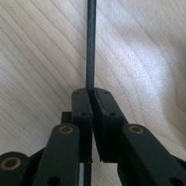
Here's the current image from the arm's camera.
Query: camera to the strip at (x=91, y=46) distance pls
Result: 0.109 meters
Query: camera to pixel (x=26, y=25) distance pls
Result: 0.106 meters
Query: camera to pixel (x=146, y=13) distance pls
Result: 0.111 meters
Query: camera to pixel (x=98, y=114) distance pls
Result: 0.082 meters
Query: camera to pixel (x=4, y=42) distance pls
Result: 0.107 meters
